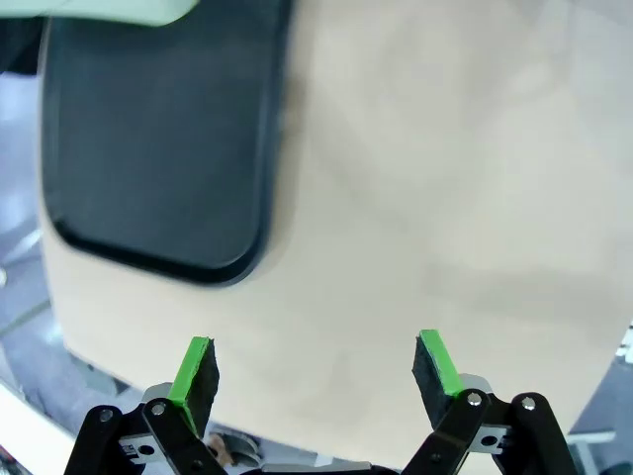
**Going by depth from the camera, is the spot at (547, 26) the nearer one relative to the spot at (419, 327)?**
yep

**Estimate the distance from the camera to the spot at (146, 65). No need to be exact.**
about 24cm

**How far back from the lens is the spot at (276, 317)? No need to be exact.**
about 28cm

**The spot at (316, 361) — depth? No need to be exact.**
about 28cm

**I'm wondering how far the spot at (419, 327) is from the spot at (368, 159). No need to be exact.**
about 13cm

**Work out how far the spot at (610, 287) is from the spot at (547, 26). No need to be exact.**
about 19cm

**does the spot at (368, 159) exceed 30cm in distance from the camera**
nope

**The spot at (316, 361) to the spot at (146, 65), how far? No need to be exact.**
about 28cm

